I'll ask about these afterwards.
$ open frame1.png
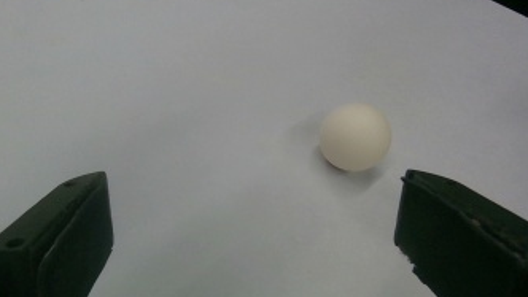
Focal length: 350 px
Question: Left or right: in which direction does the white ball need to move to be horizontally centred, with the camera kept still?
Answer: left

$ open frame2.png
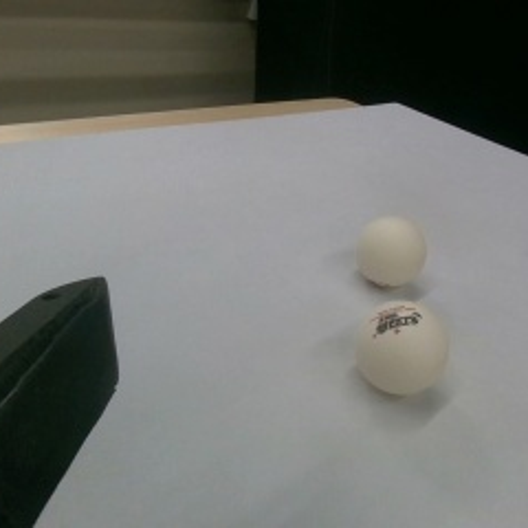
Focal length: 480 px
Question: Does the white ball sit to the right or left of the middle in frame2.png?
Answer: right

